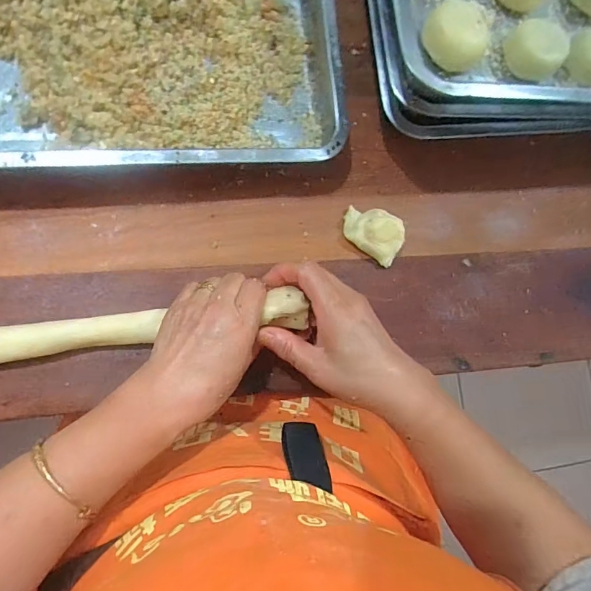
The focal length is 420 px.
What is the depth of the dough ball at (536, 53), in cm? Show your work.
Edge pixels: (502, 48), (570, 48)
True size: about 6.2 cm
Size in the image = 570 - 502 = 68 px
Depth = focal length * true size / size in the image = 420 * 6.2 / 68 = 38.3 cm
